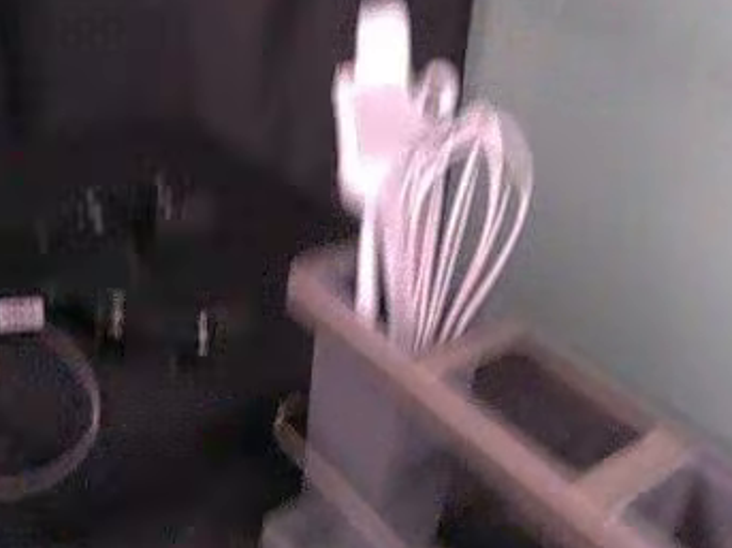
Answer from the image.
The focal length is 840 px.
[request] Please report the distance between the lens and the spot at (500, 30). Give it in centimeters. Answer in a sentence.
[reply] In this image, the depth of the spot at (500, 30) is roughly 92.6 cm.
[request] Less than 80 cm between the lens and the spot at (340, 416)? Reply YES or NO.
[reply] YES
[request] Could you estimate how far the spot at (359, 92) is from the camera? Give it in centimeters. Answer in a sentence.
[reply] The range from the camera to the spot at (359, 92) is 30.3 cm.
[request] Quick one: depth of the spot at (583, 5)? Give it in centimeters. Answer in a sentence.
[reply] As far as I can tell, the spot at (583, 5) is 84.3 cm from the camera.
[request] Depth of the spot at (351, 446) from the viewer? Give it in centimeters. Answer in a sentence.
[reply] The photo places the spot at (351, 446) at a depth of 35.5 cm.
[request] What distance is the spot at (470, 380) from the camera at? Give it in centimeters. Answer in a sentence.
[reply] The range from the camera to the spot at (470, 380) is 30.7 cm.
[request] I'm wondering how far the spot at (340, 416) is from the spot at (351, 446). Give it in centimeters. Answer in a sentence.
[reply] The 3D distance between the spot at (351, 446) and the spot at (340, 416) comes to 1.4 cm.
